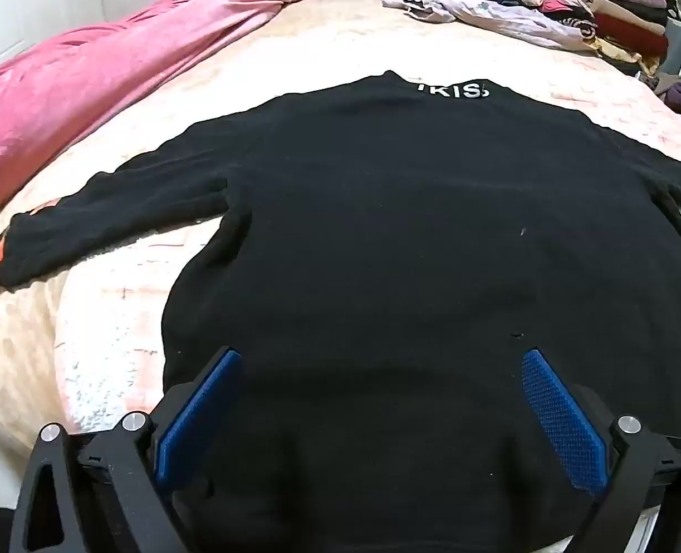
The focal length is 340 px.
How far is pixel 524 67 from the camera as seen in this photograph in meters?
0.464

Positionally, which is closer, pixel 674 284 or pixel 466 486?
pixel 466 486

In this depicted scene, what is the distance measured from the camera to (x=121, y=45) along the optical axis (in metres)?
0.440

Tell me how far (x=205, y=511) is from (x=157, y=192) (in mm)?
234

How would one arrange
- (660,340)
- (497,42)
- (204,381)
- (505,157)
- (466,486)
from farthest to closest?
(497,42) → (505,157) → (660,340) → (466,486) → (204,381)

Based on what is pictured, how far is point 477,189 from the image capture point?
9.14 inches

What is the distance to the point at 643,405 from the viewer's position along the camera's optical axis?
0.129 metres

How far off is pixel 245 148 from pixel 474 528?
30.6cm

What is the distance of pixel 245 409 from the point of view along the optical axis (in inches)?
5.96

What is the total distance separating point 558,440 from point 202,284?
179mm

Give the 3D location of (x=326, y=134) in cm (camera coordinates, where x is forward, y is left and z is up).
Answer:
(27.9, 1.5, 12.2)

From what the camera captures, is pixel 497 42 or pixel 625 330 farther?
pixel 497 42

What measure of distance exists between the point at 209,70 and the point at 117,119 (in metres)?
0.192

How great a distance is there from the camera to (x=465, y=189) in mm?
233

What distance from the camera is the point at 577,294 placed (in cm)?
17.5

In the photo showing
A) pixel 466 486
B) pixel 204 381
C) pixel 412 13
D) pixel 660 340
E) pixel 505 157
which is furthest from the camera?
pixel 412 13

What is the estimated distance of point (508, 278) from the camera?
185 mm

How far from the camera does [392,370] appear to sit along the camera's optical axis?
0.525ft

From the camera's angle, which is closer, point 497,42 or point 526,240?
point 526,240

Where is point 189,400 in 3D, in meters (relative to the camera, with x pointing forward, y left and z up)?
(0.083, 0.042, -0.034)

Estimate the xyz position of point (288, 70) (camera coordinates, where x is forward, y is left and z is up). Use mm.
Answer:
(448, 87, 308)

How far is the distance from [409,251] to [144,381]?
0.179 metres

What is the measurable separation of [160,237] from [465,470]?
0.243 m
